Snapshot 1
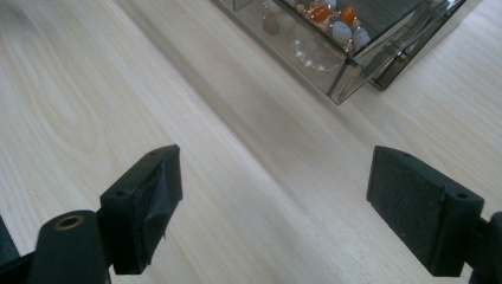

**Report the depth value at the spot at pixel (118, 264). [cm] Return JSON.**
{"estimate_cm": 6.7}

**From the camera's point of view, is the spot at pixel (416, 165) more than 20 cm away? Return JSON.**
{"estimate": false}

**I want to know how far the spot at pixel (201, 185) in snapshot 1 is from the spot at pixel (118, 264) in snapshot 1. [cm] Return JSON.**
{"estimate_cm": 10.3}

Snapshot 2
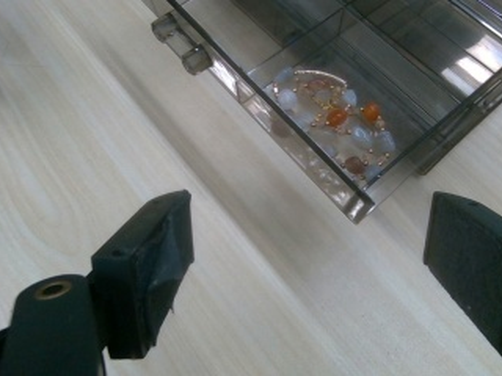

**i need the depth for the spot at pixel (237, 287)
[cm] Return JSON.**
{"estimate_cm": 19.6}

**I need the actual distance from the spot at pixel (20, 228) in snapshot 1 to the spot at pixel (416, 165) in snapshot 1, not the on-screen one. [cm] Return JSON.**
{"estimate_cm": 20.9}

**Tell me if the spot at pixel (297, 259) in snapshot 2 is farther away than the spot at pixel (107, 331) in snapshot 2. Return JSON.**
{"estimate": true}

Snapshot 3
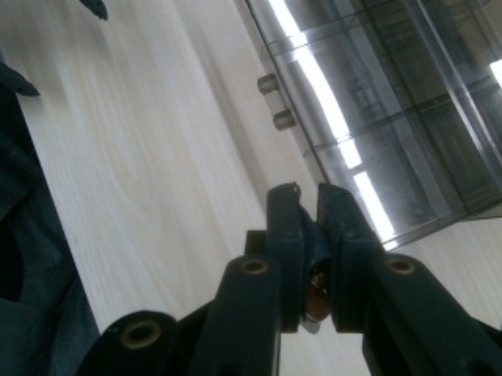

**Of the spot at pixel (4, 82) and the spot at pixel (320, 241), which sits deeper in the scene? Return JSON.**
{"estimate": "spot at pixel (4, 82)"}

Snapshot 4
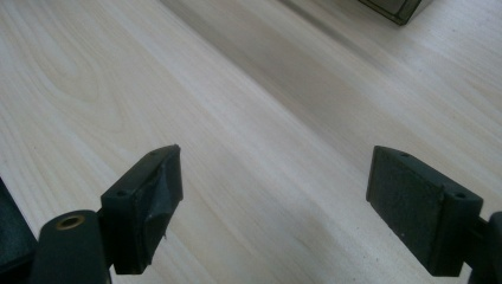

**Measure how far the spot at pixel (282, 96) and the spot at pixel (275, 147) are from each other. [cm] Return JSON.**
{"estimate_cm": 3.6}

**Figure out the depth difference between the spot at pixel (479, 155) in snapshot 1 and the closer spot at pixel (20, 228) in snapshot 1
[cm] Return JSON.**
{"estimate_cm": 3.8}

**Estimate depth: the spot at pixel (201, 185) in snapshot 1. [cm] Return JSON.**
{"estimate_cm": 17.0}

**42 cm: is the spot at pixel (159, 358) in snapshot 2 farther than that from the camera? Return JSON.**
{"estimate": false}

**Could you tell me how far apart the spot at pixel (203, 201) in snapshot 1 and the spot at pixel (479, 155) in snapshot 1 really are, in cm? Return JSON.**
{"estimate_cm": 20.6}

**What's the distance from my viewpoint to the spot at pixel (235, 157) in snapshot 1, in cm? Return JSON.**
{"estimate_cm": 17.9}

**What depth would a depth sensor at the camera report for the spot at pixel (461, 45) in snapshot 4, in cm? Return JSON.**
{"estimate_cm": 18.5}

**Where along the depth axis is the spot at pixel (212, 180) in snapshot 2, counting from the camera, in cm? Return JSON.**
{"estimate_cm": 22.0}

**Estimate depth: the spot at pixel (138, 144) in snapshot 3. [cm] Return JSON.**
{"estimate_cm": 27.9}

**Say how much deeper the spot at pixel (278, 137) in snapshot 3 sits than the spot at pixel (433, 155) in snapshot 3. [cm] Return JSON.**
{"estimate_cm": 6.7}

